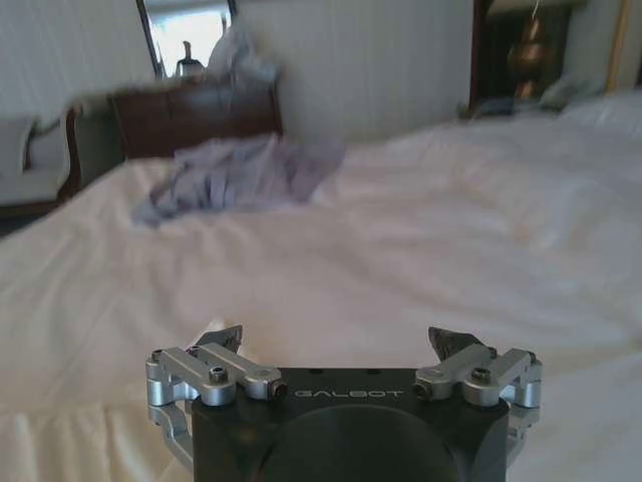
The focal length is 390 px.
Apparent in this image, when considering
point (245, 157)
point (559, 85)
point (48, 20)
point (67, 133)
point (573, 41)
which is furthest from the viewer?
point (48, 20)

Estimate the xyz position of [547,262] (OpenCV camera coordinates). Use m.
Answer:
(0.310, 0.026, 0.528)

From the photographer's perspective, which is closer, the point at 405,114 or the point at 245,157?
the point at 245,157

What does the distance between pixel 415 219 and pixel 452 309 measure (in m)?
0.273

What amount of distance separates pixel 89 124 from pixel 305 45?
5.508 ft

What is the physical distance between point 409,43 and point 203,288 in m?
3.139

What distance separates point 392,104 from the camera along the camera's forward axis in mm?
3276

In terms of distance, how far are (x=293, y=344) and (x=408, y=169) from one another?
30.02 inches

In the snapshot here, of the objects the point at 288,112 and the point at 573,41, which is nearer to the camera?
the point at 573,41

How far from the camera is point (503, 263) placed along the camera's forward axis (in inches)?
21.03

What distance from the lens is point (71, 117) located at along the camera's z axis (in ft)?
8.119

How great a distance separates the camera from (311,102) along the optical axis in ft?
10.621

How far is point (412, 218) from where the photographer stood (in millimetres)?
710

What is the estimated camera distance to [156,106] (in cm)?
272.2

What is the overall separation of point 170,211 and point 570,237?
0.760m

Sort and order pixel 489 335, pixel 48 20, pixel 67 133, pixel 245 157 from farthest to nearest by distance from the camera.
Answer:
1. pixel 48 20
2. pixel 67 133
3. pixel 245 157
4. pixel 489 335

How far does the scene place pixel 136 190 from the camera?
1.162m

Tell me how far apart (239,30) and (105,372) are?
2.735 metres

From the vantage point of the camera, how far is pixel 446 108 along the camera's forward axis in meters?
3.306

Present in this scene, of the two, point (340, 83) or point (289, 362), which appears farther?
point (340, 83)

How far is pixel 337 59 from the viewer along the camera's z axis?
3116 mm

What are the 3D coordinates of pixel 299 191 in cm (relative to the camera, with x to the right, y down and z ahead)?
(-4.2, -12.3, 93.0)

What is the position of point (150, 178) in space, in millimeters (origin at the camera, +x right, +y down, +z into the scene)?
(-539, -211, 1272)
